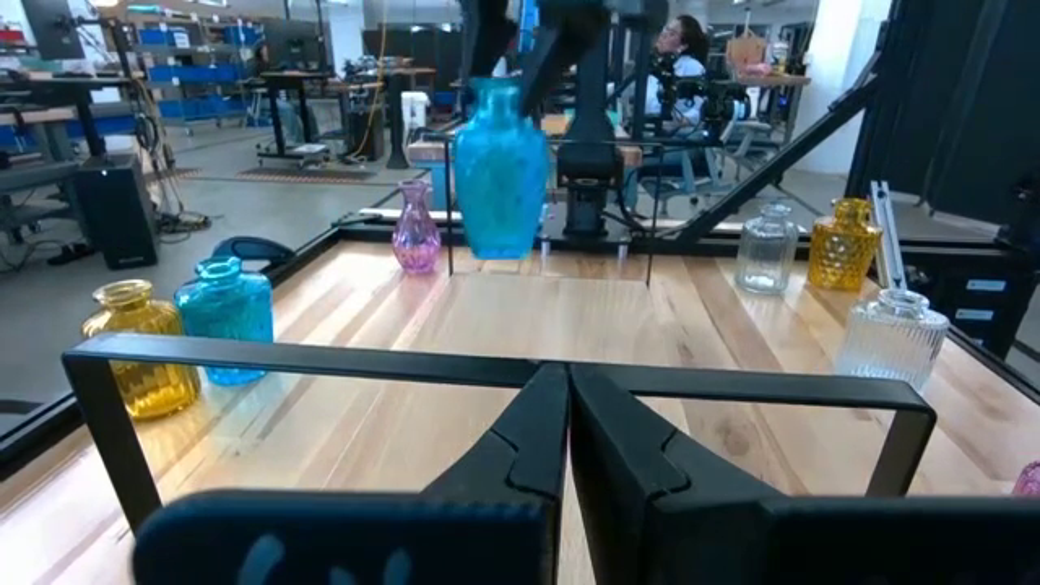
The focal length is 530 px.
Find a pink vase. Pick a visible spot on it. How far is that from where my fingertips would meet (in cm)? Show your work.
Where the fingertips would meet: at (572, 388), depth ~ 11.0 cm
Pink vase: at (416, 241), depth ~ 65.9 cm
Ahead = object depth - fingertip depth = 65.9 - 11.0 = 54.9 cm
Right of the fingertips ~ -14.3 cm
Down from the fingertips ~ -8.8 cm
Distance = sqrt(ahead**2 + right**2 + down**2) = sqrt(54.9**2 + (-14.3)**2 + (-8.8)**2) = 57.4 cm
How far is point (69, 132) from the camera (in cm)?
351.9
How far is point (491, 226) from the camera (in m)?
0.382
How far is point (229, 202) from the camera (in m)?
4.259
